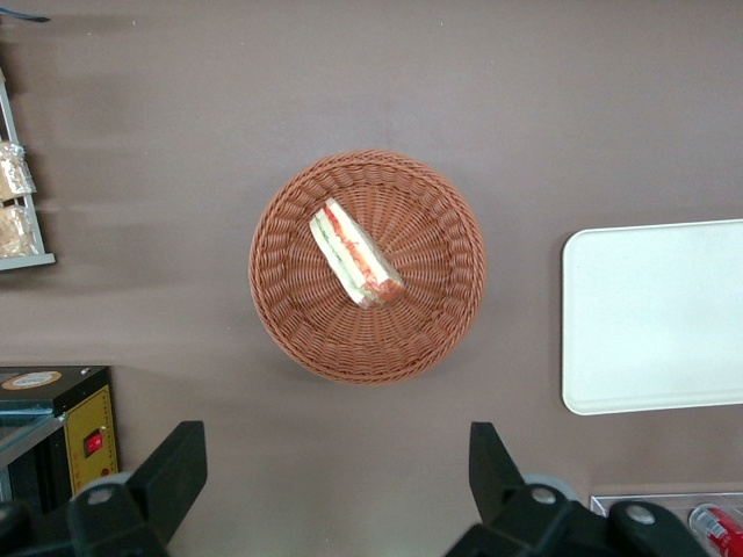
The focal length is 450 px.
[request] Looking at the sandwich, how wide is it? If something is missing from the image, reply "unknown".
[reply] 5.6 cm
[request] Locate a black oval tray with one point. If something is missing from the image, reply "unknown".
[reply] unknown
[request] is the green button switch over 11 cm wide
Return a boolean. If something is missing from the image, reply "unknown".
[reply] unknown
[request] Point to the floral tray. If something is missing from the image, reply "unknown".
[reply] unknown
